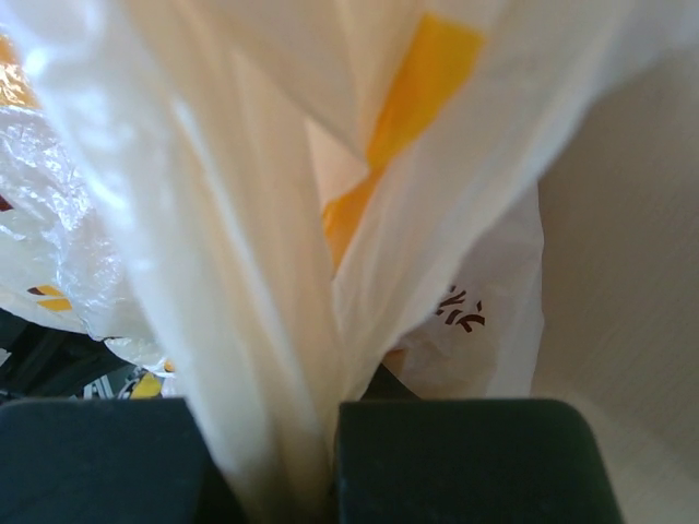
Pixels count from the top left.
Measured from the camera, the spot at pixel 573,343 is 125mm away.
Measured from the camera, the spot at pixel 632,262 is 105mm away.
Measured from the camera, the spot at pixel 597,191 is 107mm away.
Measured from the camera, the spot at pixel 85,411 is 34mm away.
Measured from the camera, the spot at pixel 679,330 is 101mm away.
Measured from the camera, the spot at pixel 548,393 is 137mm away.
